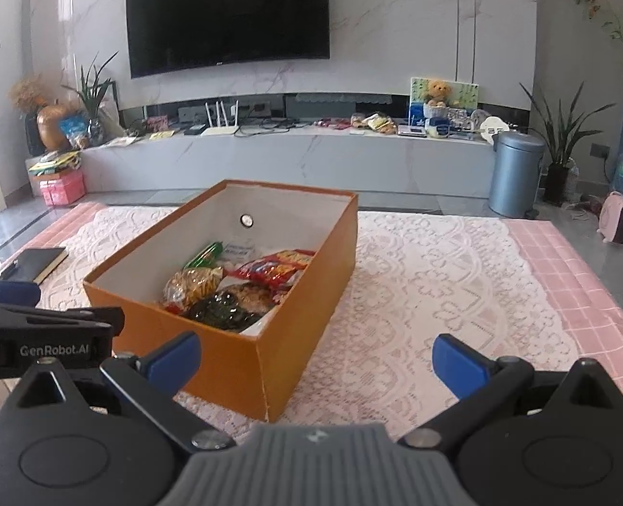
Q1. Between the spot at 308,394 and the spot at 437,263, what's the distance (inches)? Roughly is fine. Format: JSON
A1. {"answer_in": 12}

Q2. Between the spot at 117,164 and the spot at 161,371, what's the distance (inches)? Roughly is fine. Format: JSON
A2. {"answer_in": 88}

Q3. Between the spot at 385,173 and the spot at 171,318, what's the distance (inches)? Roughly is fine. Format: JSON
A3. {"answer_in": 66}

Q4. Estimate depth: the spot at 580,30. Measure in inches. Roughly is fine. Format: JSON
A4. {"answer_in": 54}

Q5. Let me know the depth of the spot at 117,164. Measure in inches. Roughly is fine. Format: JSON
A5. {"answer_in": 76}

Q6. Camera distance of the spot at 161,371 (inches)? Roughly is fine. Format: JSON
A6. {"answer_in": 4}

